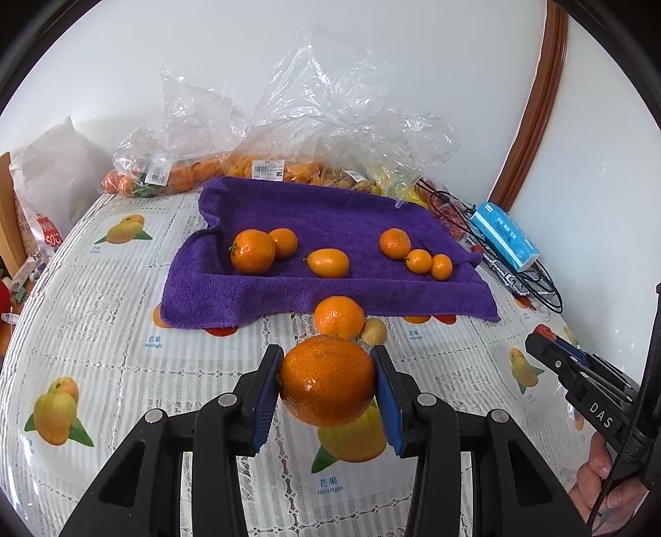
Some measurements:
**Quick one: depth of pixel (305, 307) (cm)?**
About 22.1 cm.

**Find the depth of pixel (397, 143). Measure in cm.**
About 30.2 cm.

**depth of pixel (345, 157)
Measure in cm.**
About 39.8 cm.

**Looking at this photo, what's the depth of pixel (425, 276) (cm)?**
About 31.3 cm.

